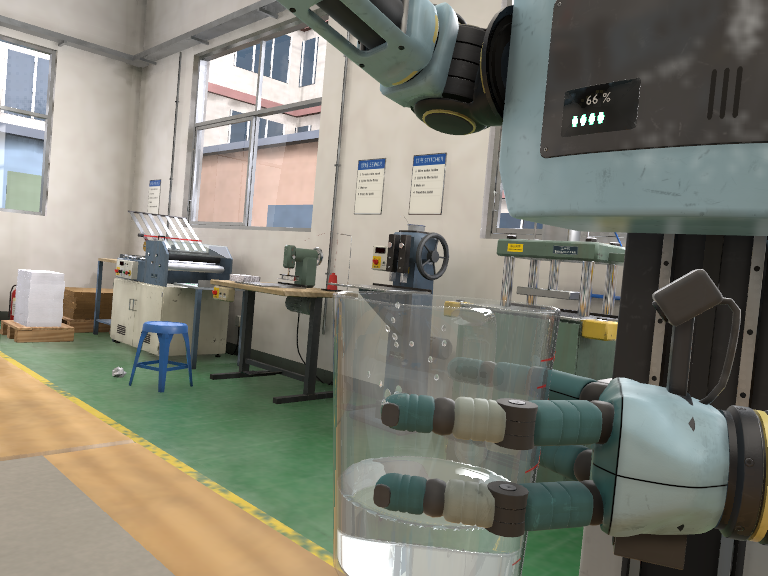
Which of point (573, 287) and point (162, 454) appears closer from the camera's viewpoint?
point (162, 454)

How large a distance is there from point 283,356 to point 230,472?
2714mm

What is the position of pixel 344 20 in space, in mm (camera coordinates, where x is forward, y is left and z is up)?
(564, 36, 245)

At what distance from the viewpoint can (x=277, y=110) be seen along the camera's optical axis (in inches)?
231.19

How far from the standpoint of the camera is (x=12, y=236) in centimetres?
708.2

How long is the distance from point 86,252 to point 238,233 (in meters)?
2.71

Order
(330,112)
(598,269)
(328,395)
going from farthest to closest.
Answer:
(330,112)
(328,395)
(598,269)

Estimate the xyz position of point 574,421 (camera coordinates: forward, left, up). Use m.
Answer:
(0.263, -0.081, -0.057)

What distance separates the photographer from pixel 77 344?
5.94 m

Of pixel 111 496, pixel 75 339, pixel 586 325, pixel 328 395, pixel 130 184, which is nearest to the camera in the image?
pixel 111 496

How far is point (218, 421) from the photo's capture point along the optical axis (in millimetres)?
3688

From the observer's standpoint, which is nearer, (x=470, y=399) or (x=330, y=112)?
(x=470, y=399)

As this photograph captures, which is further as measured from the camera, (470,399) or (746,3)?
(746,3)

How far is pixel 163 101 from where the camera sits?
746.6cm

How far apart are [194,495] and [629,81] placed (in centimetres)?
50.2

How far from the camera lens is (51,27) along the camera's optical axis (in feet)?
23.54

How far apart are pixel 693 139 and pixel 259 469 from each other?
2781mm

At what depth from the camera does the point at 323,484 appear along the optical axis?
280.3 centimetres

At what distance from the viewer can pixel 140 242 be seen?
778.3 centimetres

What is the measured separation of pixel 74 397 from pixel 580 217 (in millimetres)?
4114

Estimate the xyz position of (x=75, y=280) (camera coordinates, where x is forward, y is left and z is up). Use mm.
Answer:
(7604, 3809, 93)

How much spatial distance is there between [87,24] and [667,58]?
849.8 cm

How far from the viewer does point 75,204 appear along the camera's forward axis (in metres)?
7.53
